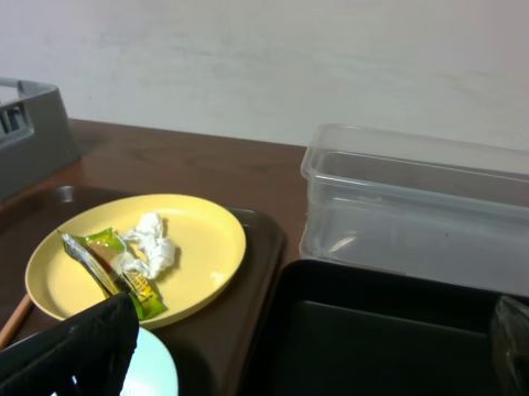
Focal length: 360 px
Is the yellow plate at [203, 227] within the 5 inches mark from the gripper's fingertips when measured in a straight line? Return a boolean. Answer: False
Should the robot move its gripper left or right to get away from the white tissue at [155, 246]? Answer: right
